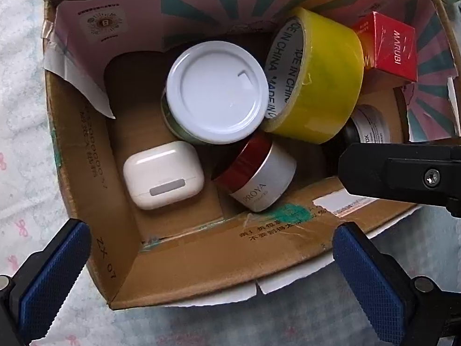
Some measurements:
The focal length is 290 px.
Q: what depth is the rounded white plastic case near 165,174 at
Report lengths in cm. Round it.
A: The depth is 20 cm.
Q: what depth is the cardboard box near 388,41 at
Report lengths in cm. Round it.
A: The depth is 15 cm.
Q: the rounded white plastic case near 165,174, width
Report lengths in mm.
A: Around 56 mm across.
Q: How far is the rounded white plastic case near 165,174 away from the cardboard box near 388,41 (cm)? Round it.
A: Estimated: 18 cm.
